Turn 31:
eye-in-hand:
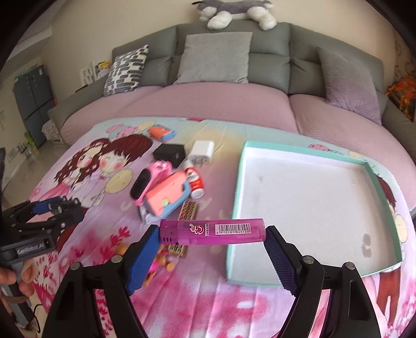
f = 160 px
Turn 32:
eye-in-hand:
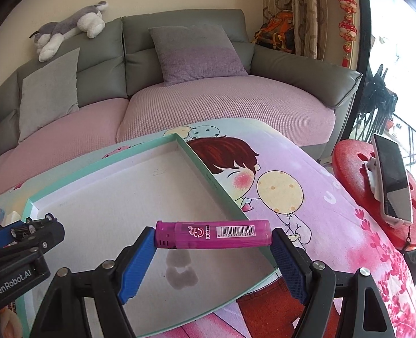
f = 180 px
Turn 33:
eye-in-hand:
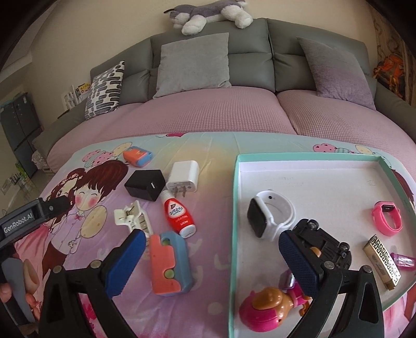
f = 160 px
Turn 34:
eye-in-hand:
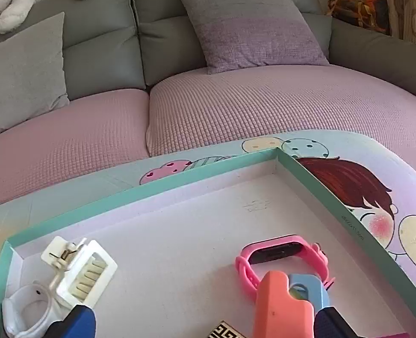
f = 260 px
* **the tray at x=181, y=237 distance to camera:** 21.2 cm
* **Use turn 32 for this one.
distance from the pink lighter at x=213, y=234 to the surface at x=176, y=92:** 56.1 cm
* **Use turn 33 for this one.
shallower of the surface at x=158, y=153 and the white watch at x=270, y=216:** the white watch at x=270, y=216
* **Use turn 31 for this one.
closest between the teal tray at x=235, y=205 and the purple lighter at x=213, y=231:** the purple lighter
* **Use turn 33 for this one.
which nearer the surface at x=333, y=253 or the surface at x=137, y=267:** the surface at x=333, y=253
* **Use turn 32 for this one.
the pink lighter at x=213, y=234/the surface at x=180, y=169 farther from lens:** the surface at x=180, y=169
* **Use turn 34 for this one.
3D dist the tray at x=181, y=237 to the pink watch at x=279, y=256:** 8.3 cm
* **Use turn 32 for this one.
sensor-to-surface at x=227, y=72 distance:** 73.8 cm
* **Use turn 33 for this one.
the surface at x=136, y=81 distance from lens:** 84.9 cm
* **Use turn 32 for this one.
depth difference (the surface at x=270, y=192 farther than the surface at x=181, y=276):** 6.4 cm
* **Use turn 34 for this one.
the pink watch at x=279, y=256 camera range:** 17.4 cm
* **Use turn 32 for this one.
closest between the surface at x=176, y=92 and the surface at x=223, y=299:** the surface at x=223, y=299
